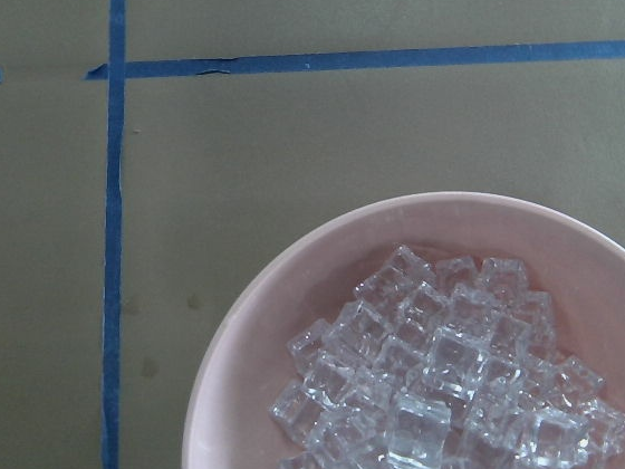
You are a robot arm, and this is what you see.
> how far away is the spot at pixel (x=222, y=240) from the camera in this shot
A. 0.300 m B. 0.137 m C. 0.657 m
A
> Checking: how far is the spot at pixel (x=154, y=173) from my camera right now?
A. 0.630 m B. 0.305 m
B
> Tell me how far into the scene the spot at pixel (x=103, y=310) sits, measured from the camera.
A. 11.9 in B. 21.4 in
A
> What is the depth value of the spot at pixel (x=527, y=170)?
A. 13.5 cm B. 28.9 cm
B
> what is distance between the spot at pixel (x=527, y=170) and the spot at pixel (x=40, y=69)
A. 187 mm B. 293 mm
B
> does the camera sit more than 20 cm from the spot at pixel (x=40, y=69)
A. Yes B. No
A
